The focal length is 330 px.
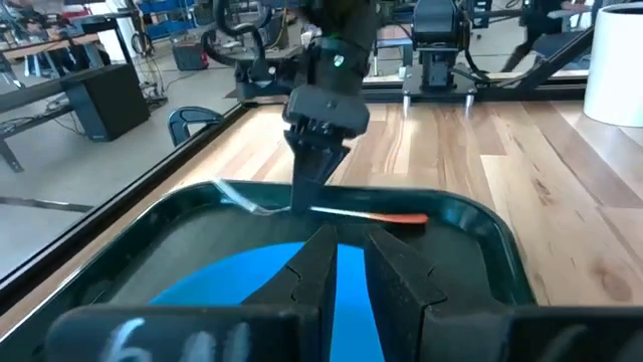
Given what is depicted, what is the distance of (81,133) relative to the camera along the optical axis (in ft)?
10.233

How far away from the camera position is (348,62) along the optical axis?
10.98 inches

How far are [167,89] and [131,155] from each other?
5.967 ft

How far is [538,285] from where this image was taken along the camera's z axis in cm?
24.1

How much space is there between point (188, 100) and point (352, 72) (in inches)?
146.31

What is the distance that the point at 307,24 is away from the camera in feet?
0.869

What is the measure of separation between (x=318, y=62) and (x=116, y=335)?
27.3cm

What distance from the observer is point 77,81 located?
263.0cm

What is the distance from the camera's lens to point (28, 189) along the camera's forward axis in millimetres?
2263

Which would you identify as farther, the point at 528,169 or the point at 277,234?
the point at 528,169

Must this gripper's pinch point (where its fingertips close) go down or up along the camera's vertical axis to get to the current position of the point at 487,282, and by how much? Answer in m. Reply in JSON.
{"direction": "down", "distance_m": 0.056}

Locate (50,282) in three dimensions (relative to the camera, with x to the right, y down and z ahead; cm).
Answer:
(-25.5, 9.1, 30.0)

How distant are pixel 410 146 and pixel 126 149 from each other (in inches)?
112.76

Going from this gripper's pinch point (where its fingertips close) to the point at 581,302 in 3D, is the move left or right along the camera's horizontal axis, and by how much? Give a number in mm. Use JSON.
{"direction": "right", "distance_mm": 170}

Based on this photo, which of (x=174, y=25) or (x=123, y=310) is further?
(x=174, y=25)

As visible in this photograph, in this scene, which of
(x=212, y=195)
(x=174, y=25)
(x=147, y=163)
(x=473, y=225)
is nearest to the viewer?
(x=473, y=225)

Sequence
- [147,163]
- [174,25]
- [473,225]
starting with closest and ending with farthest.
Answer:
[473,225] → [147,163] → [174,25]

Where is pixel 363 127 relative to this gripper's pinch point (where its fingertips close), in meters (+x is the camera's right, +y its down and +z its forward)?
(0.017, -0.058, 0.114)

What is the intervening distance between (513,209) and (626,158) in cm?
18.1

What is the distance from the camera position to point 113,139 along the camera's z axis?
2.873m

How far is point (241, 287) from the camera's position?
0.815ft

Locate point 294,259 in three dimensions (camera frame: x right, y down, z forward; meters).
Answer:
(-0.007, 0.018, 0.078)

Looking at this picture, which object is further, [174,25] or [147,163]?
[174,25]

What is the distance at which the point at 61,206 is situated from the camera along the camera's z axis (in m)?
2.019

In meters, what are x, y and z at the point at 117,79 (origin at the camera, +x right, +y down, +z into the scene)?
(-1.859, -0.937, 2.898)

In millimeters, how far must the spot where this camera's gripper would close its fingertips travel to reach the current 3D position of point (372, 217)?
217

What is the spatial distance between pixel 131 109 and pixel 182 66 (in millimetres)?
1930
